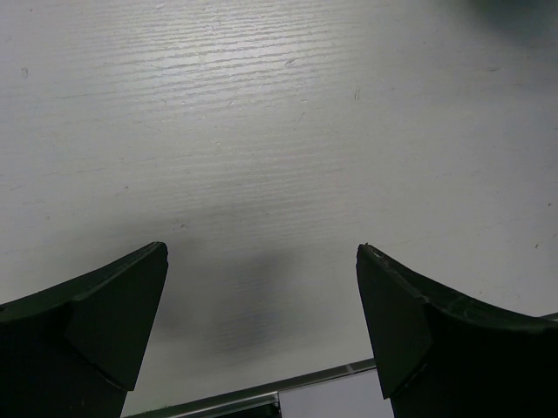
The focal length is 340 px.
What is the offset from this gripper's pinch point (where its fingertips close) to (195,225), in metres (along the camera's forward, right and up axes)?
(0.075, -0.045, 0.008)

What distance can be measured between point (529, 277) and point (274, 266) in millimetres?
219

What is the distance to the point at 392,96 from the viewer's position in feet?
0.753

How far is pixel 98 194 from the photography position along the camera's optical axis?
21.0 cm

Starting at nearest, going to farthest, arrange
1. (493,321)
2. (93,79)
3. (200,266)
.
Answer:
(493,321) → (93,79) → (200,266)

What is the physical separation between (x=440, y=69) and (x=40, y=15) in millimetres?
246

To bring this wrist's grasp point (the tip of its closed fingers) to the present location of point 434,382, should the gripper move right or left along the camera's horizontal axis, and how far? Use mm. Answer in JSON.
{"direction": "right", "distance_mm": 42}

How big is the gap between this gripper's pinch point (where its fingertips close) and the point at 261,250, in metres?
0.087

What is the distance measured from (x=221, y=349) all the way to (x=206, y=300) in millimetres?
40

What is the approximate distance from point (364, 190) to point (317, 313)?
0.317ft

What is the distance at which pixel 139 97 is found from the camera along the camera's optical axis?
202 mm

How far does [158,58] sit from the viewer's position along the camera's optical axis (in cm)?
20.0

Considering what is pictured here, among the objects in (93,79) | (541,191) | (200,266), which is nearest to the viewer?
(93,79)

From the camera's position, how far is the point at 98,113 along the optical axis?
200mm

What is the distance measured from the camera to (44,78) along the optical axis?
192 millimetres

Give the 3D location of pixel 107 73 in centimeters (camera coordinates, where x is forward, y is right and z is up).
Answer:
(19.7, -9.5, 8.0)

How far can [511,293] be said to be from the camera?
28.3cm

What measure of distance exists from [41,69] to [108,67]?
36 millimetres

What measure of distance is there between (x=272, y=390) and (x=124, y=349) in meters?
0.185

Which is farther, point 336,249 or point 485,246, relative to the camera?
point 485,246

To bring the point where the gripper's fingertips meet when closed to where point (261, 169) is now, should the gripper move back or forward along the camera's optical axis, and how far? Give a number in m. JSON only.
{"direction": "forward", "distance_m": 0.075}

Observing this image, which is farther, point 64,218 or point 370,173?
point 370,173

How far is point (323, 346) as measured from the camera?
26.2 centimetres

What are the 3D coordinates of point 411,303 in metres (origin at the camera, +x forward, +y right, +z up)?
(0.089, 0.036, -0.024)

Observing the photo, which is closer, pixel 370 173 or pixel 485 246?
pixel 370 173

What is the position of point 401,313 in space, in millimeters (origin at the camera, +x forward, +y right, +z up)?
(97, 37, -29)

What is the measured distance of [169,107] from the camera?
20.6 centimetres
